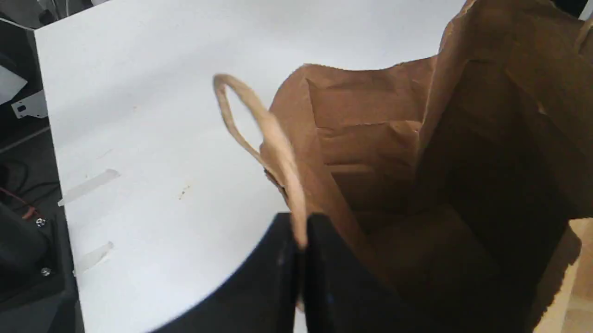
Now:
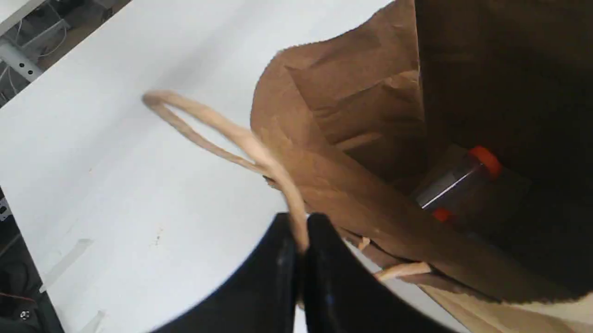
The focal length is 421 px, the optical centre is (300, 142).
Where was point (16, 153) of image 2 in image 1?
[68, 67]
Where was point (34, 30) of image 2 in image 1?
out of view
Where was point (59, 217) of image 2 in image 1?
[94, 141]
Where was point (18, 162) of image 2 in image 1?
[68, 75]
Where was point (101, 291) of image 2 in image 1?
[116, 224]
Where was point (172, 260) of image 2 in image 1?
[190, 218]
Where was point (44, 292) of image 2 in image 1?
[62, 206]
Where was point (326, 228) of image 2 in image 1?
on the gripper
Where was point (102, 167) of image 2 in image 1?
[146, 108]
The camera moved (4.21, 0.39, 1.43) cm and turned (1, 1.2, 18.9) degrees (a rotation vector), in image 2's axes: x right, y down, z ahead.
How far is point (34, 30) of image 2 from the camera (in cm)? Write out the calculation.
Same point in image 1: out of view, so can't triangulate
Depth by eye ≈ 276.9 cm
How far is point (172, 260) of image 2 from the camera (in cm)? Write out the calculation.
Same point in image 1: (190, 218)
Lens distortion: small
With the camera's turn undone = (190, 218) rotated by (-1, -1.2, -18.9) degrees = (212, 259)
Disparity in x = 212 - 172 = 40 px
Pixels from centre = 212 - 300 = -88 px
Depth = (focal length * move right - pixels from centre * move ahead) / disparity = (421 * 4.21 - (-88) * 1.43) / 40 = (1772.41 - (-125.84)) / 40 = 1898.25 / 40 = 47.5 cm
